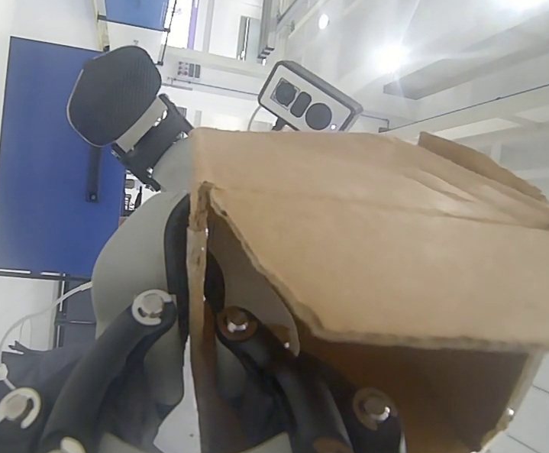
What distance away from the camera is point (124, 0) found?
14.049 feet

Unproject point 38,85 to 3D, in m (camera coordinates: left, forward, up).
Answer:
(0.382, 0.532, 0.233)

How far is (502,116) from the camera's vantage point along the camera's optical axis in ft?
15.513

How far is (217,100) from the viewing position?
5.879m

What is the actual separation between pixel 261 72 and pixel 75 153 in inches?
229.47

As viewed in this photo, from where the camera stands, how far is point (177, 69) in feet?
18.540

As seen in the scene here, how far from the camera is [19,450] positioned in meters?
0.059

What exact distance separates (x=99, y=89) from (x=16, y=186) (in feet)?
1.508

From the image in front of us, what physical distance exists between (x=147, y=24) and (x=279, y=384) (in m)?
5.706

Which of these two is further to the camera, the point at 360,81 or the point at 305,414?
the point at 360,81

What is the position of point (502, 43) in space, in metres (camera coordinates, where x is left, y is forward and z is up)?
(-2.667, 4.680, 2.141)

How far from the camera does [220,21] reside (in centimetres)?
619.6

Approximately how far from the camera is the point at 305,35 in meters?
6.207

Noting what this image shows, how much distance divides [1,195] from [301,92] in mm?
505

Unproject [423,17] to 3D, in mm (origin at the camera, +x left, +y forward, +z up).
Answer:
(-1892, 4979, 2673)

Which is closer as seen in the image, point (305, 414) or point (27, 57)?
point (305, 414)

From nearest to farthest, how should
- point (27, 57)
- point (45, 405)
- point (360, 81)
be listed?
point (45, 405) < point (27, 57) < point (360, 81)

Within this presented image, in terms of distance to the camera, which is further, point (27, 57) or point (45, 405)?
point (27, 57)

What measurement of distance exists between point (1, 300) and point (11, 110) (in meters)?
2.412

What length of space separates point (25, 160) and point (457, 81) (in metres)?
5.911

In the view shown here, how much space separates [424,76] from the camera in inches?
215.51

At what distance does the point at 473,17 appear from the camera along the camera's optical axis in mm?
4614

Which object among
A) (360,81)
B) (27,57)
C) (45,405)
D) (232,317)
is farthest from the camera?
(360,81)
